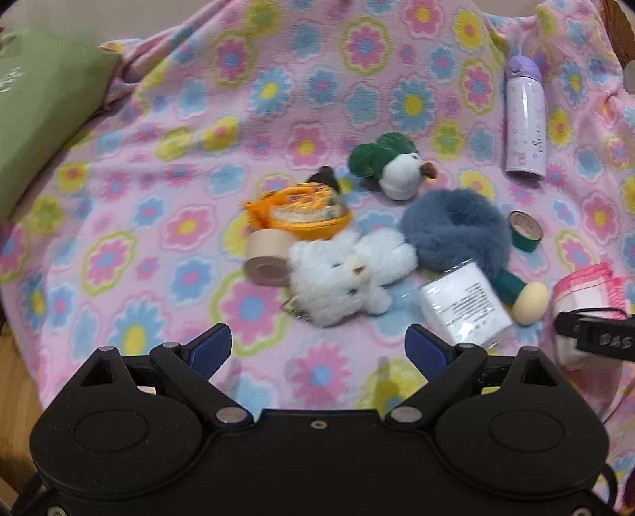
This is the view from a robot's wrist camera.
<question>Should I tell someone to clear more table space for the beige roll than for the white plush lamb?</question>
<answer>no</answer>
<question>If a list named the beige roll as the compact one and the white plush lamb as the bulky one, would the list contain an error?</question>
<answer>no</answer>
